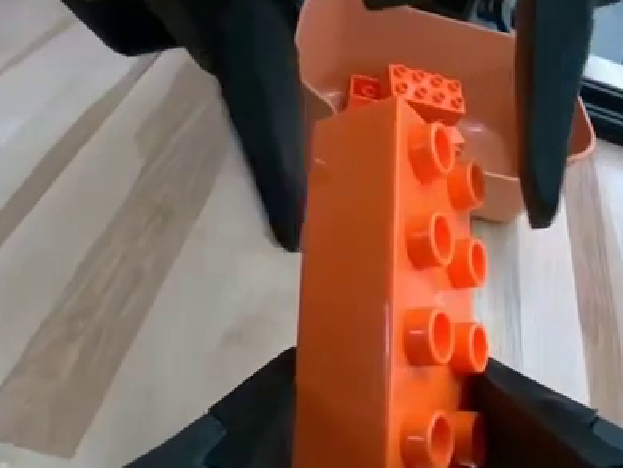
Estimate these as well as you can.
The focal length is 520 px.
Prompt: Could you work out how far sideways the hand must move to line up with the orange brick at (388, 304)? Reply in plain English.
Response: Maybe 0.3 cm to the left.

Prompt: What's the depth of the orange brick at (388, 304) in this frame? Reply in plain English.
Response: 8.7 cm, roughly.

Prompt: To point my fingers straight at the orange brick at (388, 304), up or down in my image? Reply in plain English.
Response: That's a move up.

